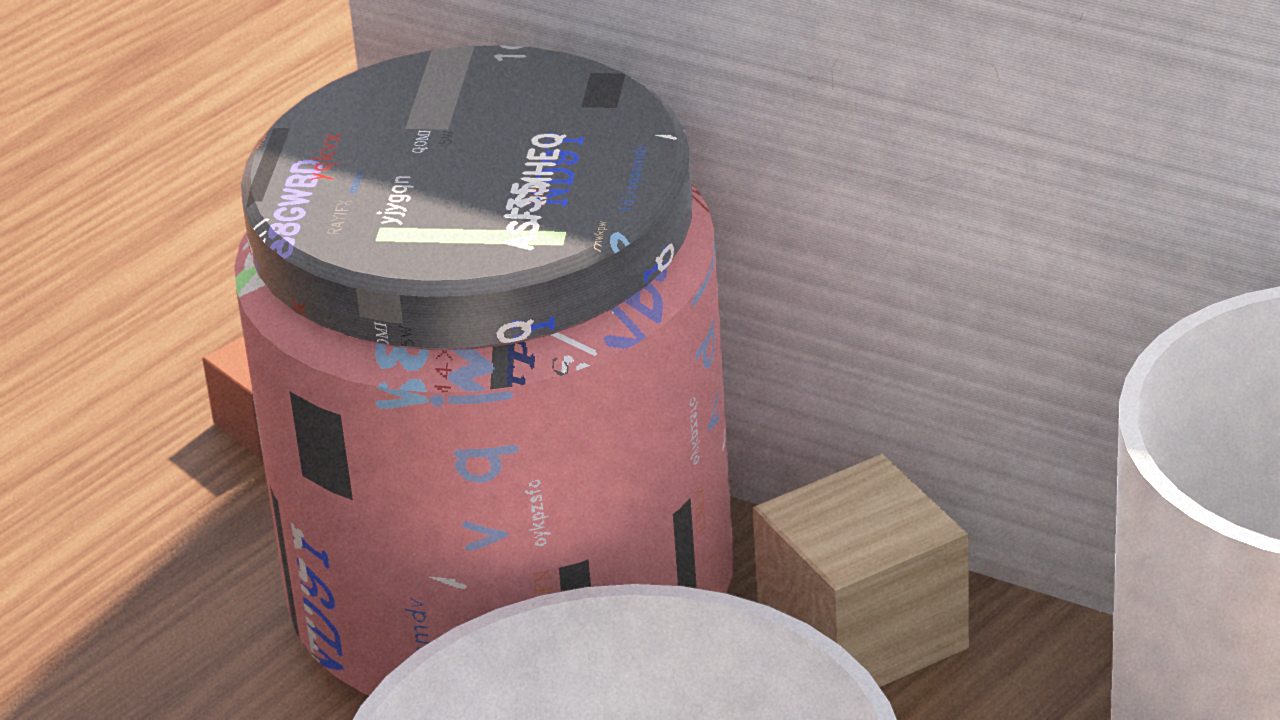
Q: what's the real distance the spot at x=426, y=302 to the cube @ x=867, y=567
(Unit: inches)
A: 4.1 inches
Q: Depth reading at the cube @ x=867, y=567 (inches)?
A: 25.1 inches
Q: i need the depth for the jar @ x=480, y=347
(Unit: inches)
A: 23.6 inches
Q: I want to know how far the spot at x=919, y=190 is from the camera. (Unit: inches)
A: 24.9 inches
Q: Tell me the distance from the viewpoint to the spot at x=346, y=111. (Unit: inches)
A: 25.2 inches
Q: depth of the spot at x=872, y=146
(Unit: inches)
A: 24.9 inches
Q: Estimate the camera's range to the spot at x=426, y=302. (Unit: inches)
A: 23.4 inches
